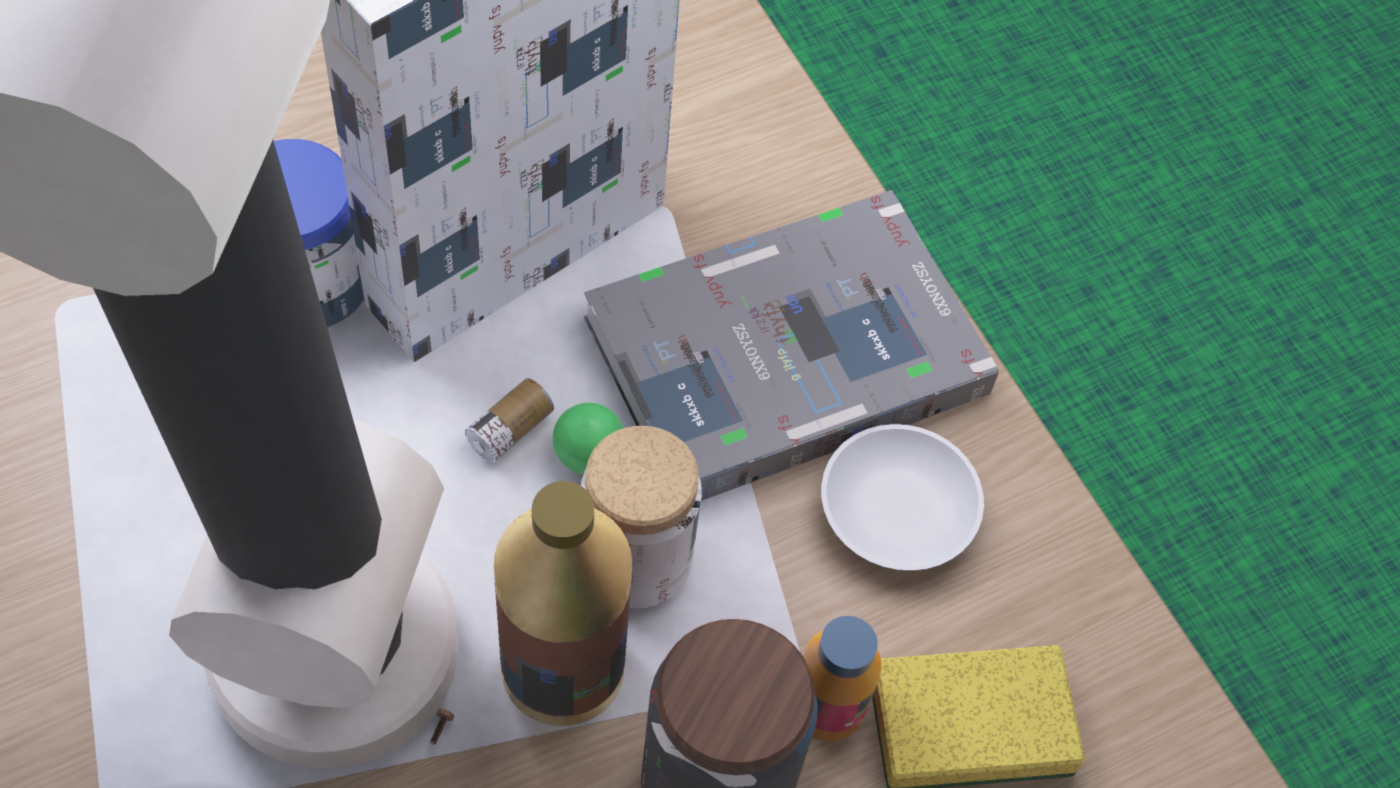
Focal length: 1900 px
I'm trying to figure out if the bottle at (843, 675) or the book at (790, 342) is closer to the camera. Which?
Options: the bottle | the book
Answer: the bottle
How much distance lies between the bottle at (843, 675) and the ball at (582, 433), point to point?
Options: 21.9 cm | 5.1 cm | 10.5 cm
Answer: 21.9 cm
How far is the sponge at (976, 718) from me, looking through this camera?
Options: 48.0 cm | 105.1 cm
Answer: 105.1 cm
